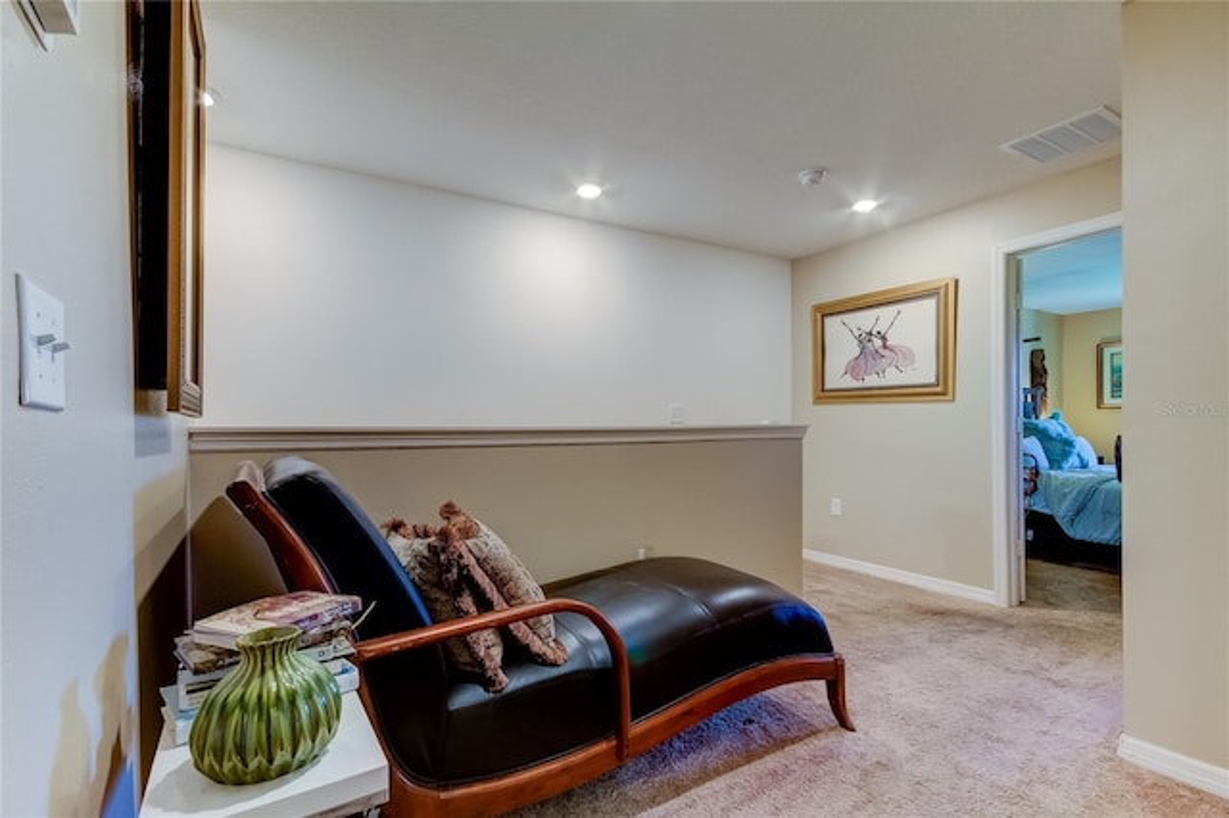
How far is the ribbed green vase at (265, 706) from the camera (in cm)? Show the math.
Edges: (265, 627), (265, 782)
Real span ≈ 20.2 cm
Apparent span = 782 - 627 = 155 px
Focal length ≈ 590 px
Distance from the camera = focal length × real span / apparent span = 590 × 20.2 / 155 = 76.9 cm
